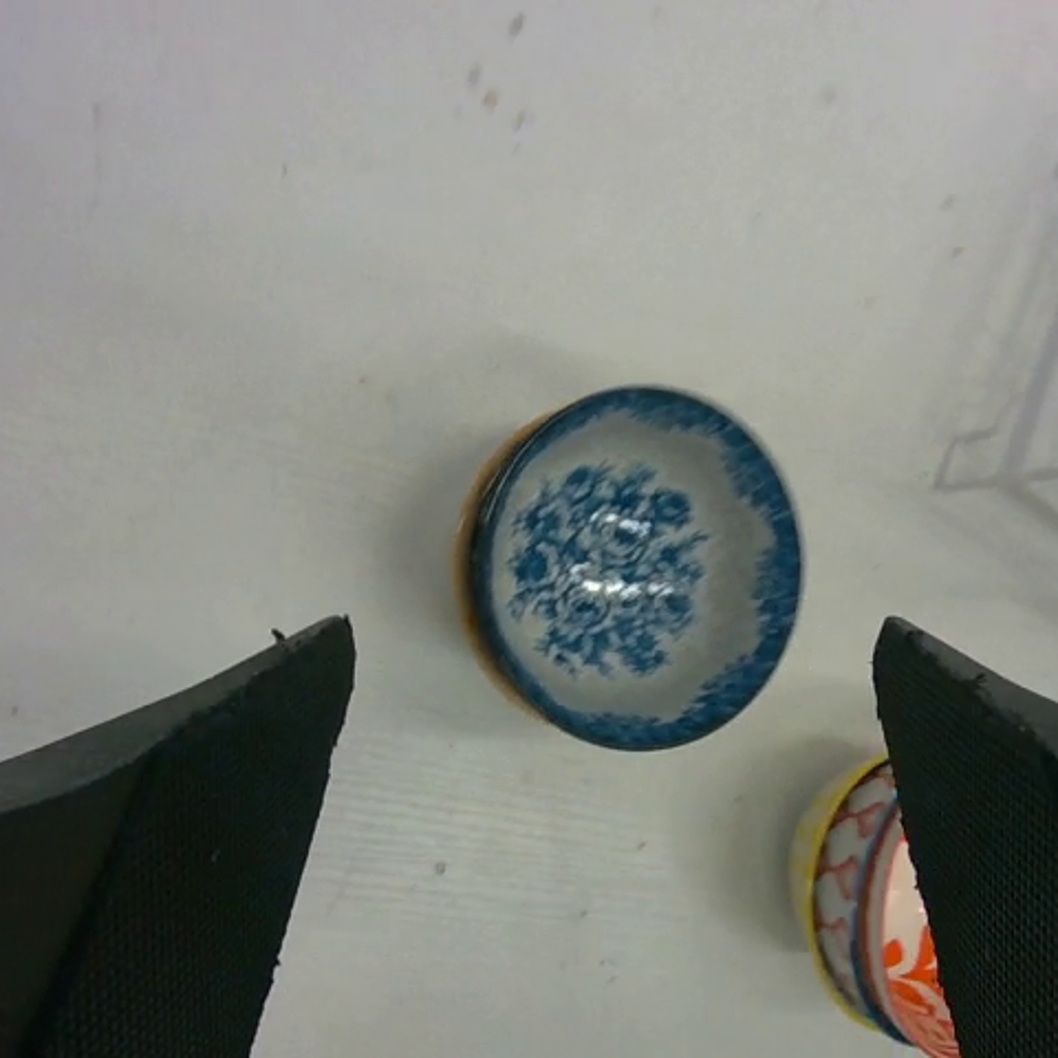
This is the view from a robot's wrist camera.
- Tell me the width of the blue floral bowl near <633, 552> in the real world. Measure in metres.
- 0.117 m
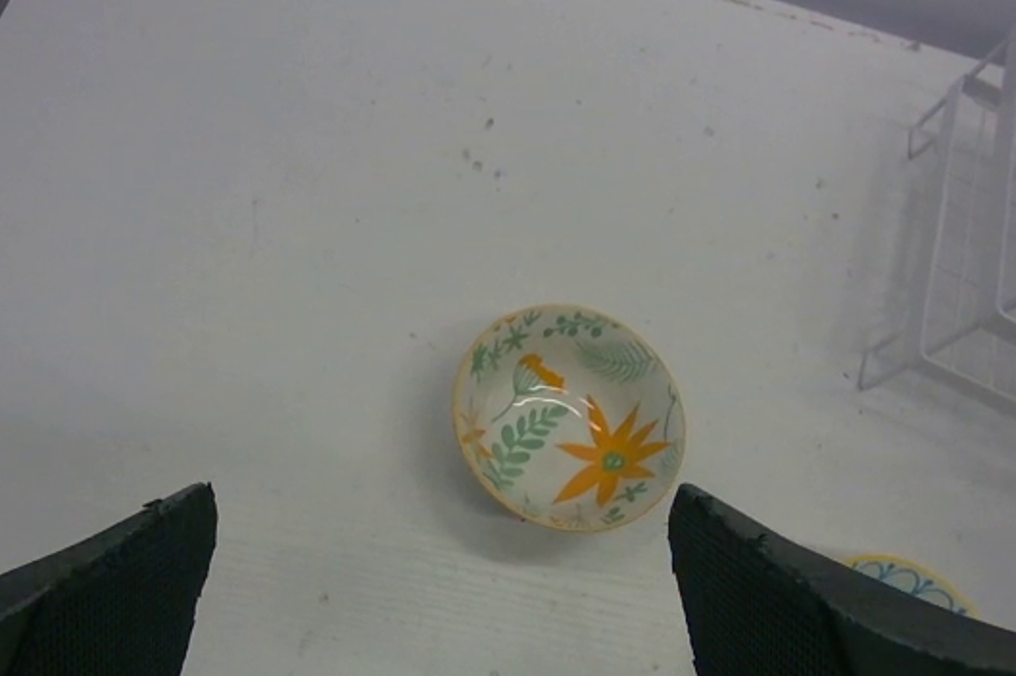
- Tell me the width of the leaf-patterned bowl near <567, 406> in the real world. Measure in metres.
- 0.117 m
